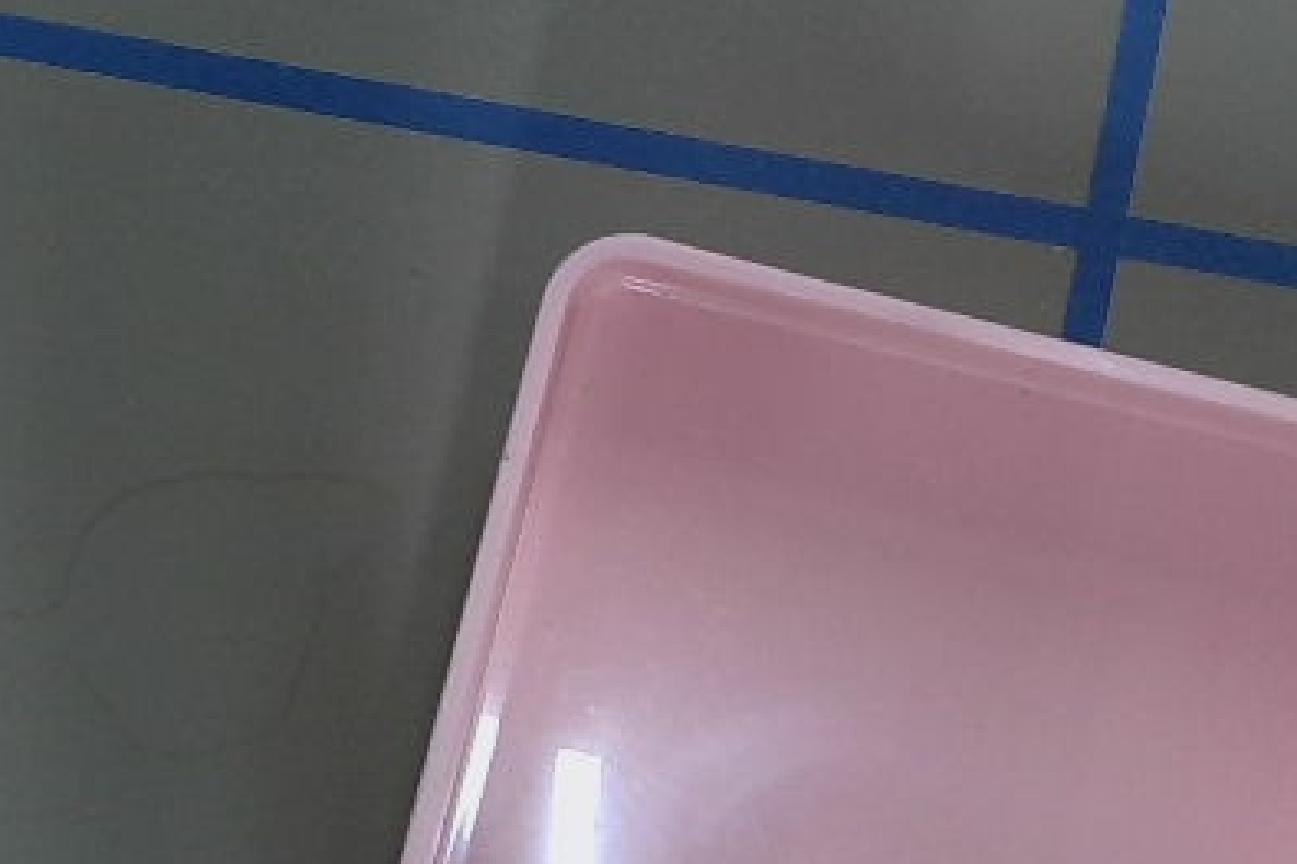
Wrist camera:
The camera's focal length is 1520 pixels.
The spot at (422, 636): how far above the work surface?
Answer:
0mm.
